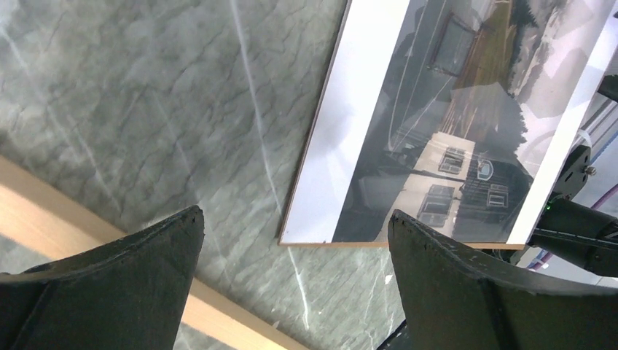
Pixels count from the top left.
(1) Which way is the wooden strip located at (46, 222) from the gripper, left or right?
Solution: left
